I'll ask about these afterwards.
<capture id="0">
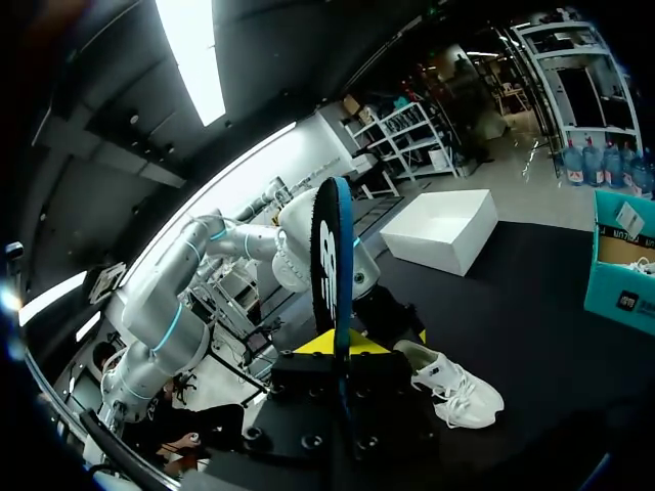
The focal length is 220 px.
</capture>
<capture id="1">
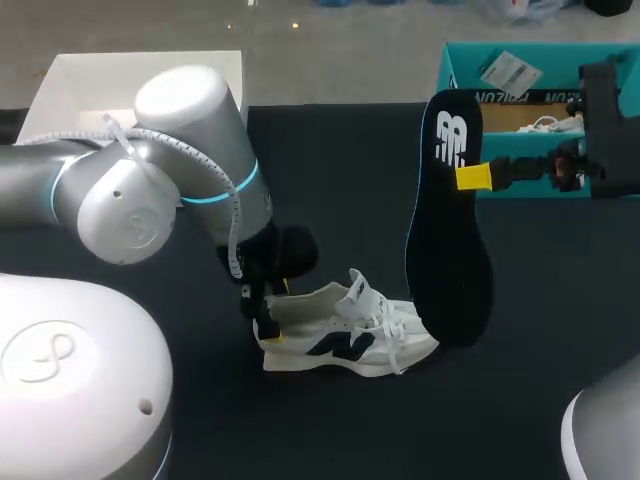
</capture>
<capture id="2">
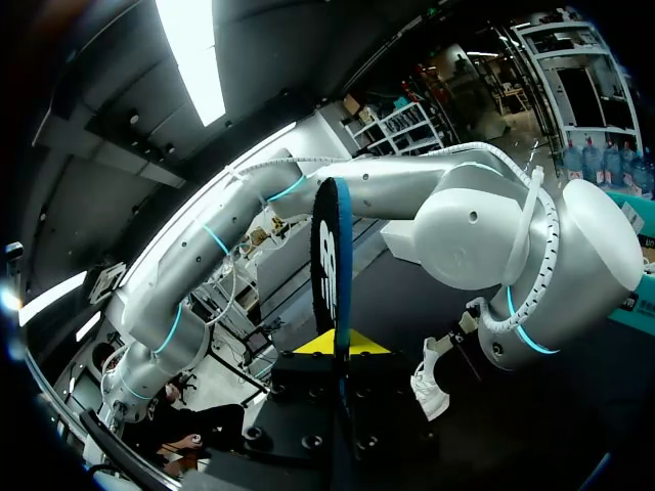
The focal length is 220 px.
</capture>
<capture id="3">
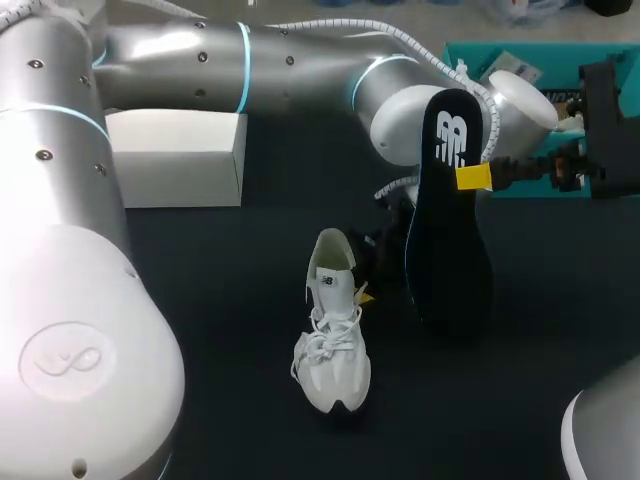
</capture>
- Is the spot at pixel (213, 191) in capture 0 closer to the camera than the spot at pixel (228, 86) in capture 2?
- no
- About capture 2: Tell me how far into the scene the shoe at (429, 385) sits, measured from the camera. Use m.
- 0.32 m
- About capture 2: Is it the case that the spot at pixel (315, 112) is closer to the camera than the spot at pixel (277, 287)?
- no
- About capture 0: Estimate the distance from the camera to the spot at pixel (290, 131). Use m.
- 4.16 m
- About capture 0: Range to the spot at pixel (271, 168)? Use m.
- 4.11 m
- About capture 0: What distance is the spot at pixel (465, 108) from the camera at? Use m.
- 3.39 m
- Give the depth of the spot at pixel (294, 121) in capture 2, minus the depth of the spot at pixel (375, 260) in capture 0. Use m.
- 3.24 m
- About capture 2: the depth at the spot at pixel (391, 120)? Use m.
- 3.33 m
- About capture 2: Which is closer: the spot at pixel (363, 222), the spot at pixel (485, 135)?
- the spot at pixel (363, 222)
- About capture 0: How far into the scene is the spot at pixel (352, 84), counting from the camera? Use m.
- 3.74 m
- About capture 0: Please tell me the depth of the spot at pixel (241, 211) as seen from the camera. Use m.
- 1.42 m
